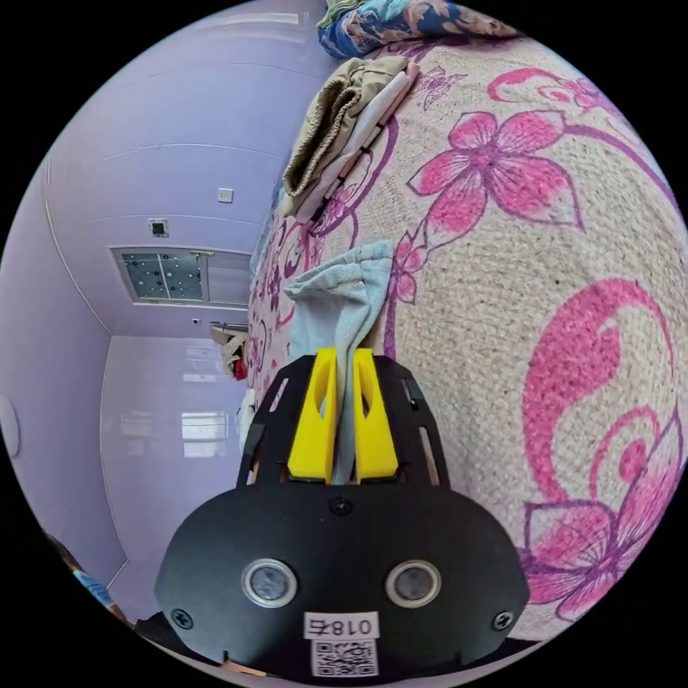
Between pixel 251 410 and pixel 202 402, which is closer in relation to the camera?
pixel 251 410

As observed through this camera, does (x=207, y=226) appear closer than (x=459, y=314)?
No

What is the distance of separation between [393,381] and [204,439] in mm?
2732

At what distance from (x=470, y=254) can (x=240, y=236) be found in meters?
1.624

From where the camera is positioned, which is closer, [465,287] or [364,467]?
[364,467]

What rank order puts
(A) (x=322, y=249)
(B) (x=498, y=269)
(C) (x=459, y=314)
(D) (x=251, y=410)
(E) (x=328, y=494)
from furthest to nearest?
1. (D) (x=251, y=410)
2. (A) (x=322, y=249)
3. (C) (x=459, y=314)
4. (B) (x=498, y=269)
5. (E) (x=328, y=494)

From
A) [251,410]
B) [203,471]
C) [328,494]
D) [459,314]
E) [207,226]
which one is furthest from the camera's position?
[203,471]

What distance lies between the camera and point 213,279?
1566mm

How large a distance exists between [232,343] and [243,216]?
4.840 ft

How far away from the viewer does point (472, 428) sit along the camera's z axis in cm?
8.4

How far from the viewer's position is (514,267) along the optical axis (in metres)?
0.067

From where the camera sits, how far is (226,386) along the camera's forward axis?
7.658 ft

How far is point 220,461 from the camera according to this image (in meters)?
1.955

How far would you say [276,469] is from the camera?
59mm

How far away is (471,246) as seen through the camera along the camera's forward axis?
3.35 inches

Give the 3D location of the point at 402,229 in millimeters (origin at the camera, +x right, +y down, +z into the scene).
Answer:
(44, -89, 130)

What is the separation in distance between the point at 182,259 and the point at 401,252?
188.8cm

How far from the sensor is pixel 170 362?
2.056 m

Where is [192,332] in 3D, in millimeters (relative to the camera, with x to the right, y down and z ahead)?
(-1922, -233, 2169)

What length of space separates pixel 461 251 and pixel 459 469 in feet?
0.377

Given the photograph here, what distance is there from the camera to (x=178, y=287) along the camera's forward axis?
150.9 centimetres

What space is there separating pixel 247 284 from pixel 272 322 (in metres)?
1.510

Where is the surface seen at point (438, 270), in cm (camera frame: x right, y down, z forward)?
(5.5, -4.7, 10.5)
